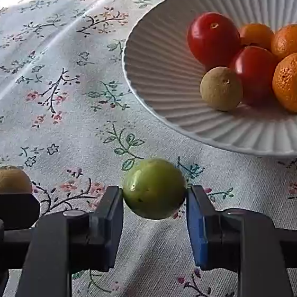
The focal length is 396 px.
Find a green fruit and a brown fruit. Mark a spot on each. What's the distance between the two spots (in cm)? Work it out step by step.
Green fruit: at (154, 188), depth ≈ 13.5 cm
Brown fruit: at (7, 180), depth ≈ 17.1 cm
Gap in the image plane ≈ 6.8 cm
Depth gap = 17.1 - 13.5 = 3.6 cm
Straight-line distance = sqrt(gap in the image plane^2 + depth gap^2) = sqrt(6.8^2 + 3.6^2) = 7.7 cm
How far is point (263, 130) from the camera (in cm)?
21.0
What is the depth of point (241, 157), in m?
0.226
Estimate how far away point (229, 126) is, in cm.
21.5
